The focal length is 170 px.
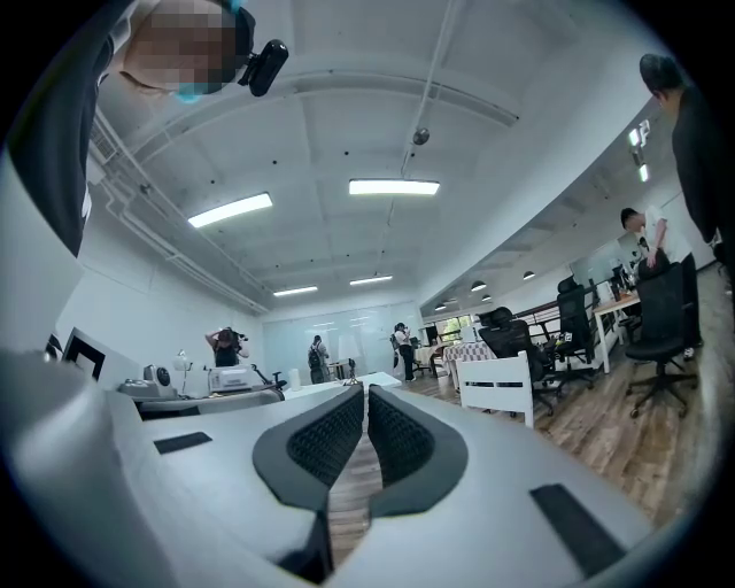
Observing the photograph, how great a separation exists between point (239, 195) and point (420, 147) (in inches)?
119.38

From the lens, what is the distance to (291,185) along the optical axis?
7.872 ft

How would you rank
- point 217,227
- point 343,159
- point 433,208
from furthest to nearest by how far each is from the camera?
point 433,208
point 217,227
point 343,159

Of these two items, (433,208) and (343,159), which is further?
(433,208)

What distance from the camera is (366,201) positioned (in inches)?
123.16

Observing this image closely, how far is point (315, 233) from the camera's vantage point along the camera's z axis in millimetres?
3715

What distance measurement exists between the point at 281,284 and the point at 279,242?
6.594ft

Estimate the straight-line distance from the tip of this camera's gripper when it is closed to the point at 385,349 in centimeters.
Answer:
544.8

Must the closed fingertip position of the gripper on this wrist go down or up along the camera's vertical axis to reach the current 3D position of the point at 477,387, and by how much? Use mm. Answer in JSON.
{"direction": "down", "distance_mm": 371}

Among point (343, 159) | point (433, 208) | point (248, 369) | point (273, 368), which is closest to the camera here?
point (248, 369)

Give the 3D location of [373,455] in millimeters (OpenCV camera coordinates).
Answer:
(42, 1453, 1261)

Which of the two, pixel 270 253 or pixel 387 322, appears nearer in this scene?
pixel 270 253

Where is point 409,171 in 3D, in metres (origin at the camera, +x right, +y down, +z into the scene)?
(0.692, -2.175, 2.552)

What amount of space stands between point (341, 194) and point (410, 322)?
4346 millimetres

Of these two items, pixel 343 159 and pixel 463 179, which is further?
pixel 463 179

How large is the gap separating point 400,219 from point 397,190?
1.910 meters

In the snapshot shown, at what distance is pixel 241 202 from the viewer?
1608 mm

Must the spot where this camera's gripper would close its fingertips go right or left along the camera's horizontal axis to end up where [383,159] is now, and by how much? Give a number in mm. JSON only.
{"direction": "right", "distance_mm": 222}

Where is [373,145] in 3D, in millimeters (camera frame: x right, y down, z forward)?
(66, -2223, 2034)

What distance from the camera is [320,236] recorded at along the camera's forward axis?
12.587ft

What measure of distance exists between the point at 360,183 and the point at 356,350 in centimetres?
181.9

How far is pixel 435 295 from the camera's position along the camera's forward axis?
4949 mm

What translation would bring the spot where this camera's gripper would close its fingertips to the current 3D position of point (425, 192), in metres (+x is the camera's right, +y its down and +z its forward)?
(0.765, -1.474, 1.951)

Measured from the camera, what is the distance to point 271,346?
4888mm

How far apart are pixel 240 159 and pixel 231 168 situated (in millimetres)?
220

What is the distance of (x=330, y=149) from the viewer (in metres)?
1.992

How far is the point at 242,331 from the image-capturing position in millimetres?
4147
